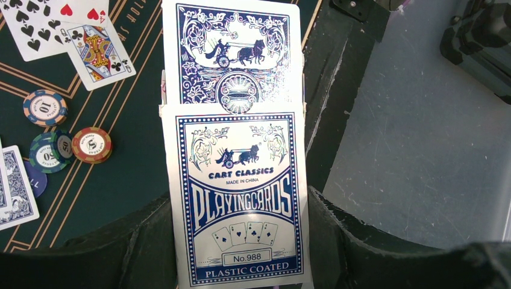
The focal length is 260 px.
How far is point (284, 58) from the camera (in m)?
0.12
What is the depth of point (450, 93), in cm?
48.6
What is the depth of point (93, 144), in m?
0.30
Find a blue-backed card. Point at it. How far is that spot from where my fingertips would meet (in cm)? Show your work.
Where the fingertips would meet: at (245, 189), depth ≈ 14.8 cm
Blue-backed card: at (23, 213), depth ≈ 29.1 cm
Ahead = object depth − fingertip depth = 29.1 − 14.8 = 14.3 cm
Right of the fingertips ≈ -26.0 cm
Down from the fingertips ≈ 5.2 cm
Total distance = √(ahead² + right² + down²) = √(14.3² + (-26.0)² + 5.2²) = 30.1 cm
